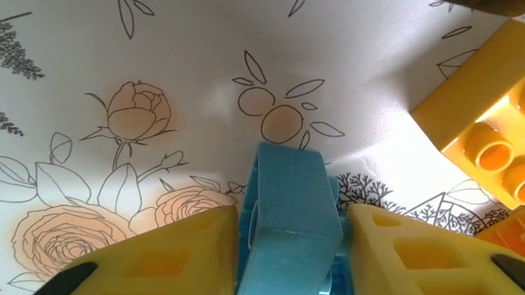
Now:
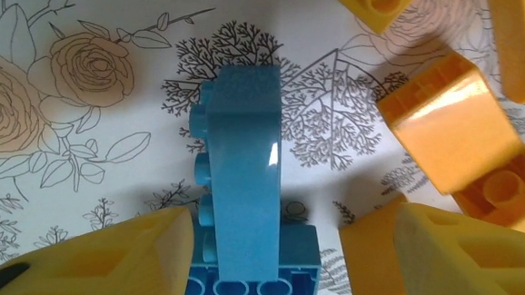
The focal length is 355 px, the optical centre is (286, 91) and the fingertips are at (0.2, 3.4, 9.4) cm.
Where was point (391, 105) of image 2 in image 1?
[490, 238]
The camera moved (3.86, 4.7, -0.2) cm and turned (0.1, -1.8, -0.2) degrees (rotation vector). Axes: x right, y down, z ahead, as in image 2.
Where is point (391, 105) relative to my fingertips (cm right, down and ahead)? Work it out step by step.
In image 1: (490, 238)
Lens distortion: small
With the camera's turn undone = (490, 238) rotated by (-0.1, 1.8, 0.2) degrees = (505, 242)
Disparity in y = 242 - 105 = 137 px
Pixels from centre = 242 - 91 = 151 px
Depth = (focal length · move down - pixels from centre · move ahead) / disparity = (355 · 4.7 - 151 · (-0.2)) / 137 = (1668.5 - (-30.2)) / 137 = 1698.7 / 137 = 12.4 cm
Right of the camera = (x - centre x) · depth / focal length = (391 - 286) · 12.4 / 355 = 3.7 cm
Down from the camera = (y - centre y) · depth / focal length = (105 - 91) · 12.4 / 355 = 0.5 cm
Offset = (right, down, depth) - fingertips = (3.7, 0.5, 12.4) - (0.2, 3.4, 9.4) = (3.5, -2.9, 3.0) cm
If I closed now, would that point be between the fingertips? no
